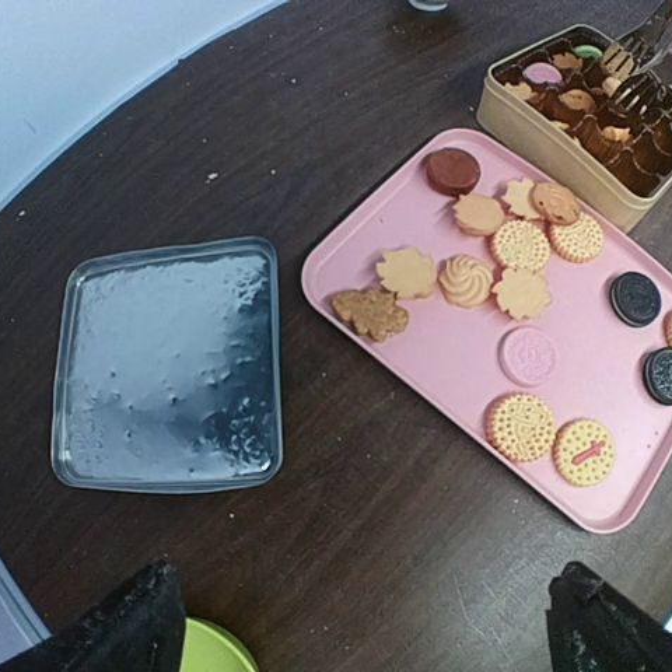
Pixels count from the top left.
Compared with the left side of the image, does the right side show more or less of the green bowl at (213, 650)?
less
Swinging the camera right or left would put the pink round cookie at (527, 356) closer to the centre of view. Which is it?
right
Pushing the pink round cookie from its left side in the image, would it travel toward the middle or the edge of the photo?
the edge
